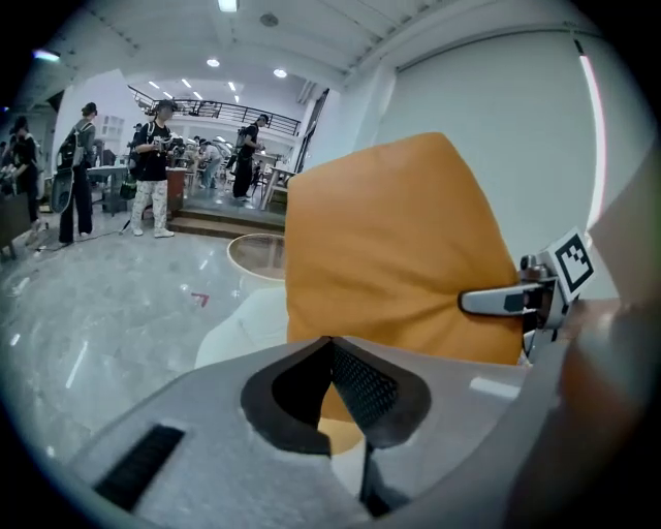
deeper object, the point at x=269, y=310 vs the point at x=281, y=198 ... The point at x=281, y=198.
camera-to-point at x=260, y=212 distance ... 2.45 m.
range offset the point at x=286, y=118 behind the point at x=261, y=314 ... 4.56 m.
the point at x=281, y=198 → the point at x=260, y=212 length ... 0.85 m.
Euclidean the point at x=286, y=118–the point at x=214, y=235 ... 6.58 m.
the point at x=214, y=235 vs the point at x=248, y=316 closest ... The point at x=248, y=316.
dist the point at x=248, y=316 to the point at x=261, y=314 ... 0.06 m.
